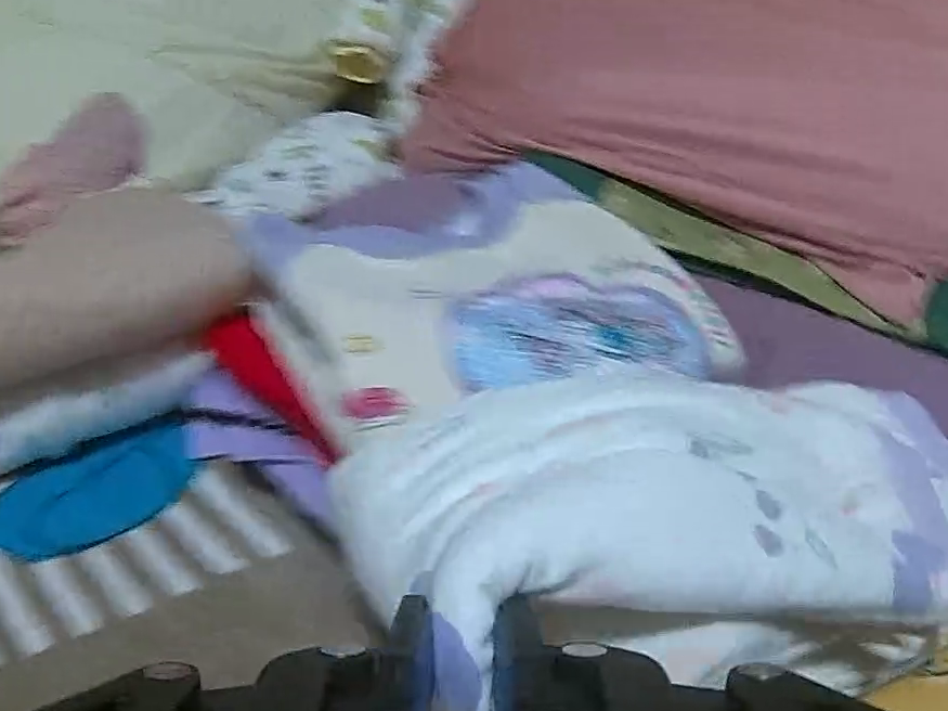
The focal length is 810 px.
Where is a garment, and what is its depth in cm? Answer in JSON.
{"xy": [382, 322], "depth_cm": 32.5}
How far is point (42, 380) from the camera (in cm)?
36.5
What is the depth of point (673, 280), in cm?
38.7
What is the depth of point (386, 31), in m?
0.81
